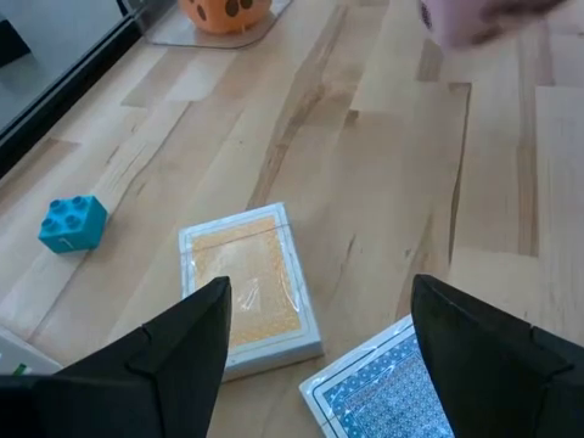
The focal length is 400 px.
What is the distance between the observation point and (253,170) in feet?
0.94

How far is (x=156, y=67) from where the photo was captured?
0.41 meters

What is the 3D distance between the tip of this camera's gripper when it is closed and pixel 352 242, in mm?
128

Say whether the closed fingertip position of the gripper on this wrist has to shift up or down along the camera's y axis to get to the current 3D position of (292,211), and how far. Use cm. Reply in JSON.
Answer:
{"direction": "up", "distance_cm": 2.5}

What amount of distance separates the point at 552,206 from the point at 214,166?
222 millimetres

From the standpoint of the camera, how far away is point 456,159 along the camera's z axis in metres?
0.26

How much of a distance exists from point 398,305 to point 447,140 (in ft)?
0.43

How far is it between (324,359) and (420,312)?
0.11 m

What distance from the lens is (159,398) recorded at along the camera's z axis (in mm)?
60

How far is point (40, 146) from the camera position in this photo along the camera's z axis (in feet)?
1.16

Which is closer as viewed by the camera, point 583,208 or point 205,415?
point 205,415

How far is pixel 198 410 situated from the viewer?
7.9 cm

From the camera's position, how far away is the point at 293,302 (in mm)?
196

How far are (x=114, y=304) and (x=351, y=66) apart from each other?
0.27m

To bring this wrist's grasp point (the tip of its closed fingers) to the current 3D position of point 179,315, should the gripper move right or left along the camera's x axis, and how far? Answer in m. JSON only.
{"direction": "left", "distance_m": 0.032}

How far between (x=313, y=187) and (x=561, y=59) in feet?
0.74

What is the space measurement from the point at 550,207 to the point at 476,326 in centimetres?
19.2

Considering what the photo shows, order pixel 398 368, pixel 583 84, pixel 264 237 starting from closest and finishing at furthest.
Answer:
pixel 398 368, pixel 264 237, pixel 583 84

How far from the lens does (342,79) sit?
1.110 feet

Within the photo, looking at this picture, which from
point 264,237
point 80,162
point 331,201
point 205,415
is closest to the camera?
point 205,415

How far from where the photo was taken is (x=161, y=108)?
356 mm

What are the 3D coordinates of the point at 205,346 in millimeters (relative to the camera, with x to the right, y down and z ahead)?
(-18, 26, 81)

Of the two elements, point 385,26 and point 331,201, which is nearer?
point 331,201

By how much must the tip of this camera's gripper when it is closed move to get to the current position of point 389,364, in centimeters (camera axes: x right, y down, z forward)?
(3.4, 4.3, 6.2)

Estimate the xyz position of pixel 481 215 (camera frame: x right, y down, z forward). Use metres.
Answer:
(0.111, -0.002, 0.232)

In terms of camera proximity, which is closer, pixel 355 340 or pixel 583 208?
pixel 355 340

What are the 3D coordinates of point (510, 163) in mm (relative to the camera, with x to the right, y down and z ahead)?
(140, -36, 253)
